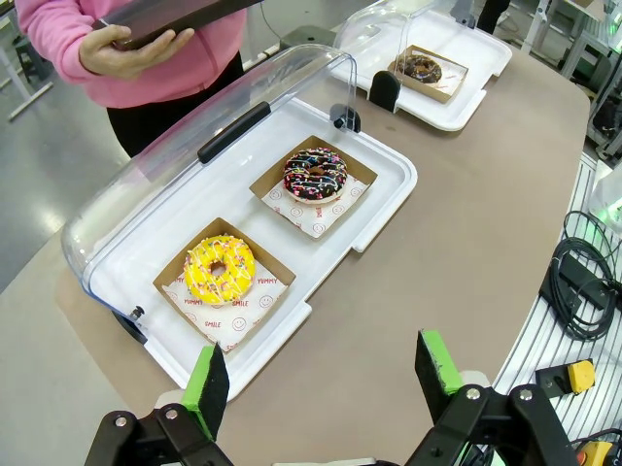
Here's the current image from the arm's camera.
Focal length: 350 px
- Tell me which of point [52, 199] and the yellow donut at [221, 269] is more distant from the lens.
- point [52, 199]
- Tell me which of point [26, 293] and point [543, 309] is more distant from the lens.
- point [26, 293]
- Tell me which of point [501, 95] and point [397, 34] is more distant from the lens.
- point [501, 95]
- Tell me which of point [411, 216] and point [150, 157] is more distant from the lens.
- point [411, 216]
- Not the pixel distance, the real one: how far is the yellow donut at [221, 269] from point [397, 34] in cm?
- about 48.5 centimetres
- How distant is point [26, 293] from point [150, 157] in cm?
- about 159.1 centimetres
